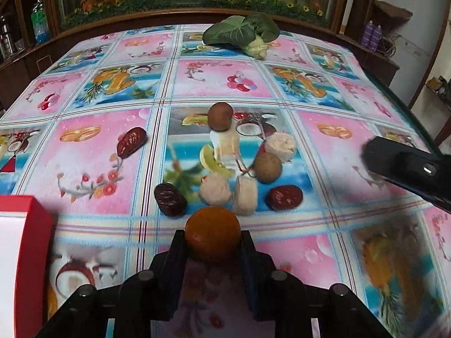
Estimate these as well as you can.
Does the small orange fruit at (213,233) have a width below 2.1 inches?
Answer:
Yes.
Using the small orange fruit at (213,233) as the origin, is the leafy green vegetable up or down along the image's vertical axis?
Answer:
Up.
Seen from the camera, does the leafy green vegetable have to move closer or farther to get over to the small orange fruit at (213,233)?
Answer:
Closer.
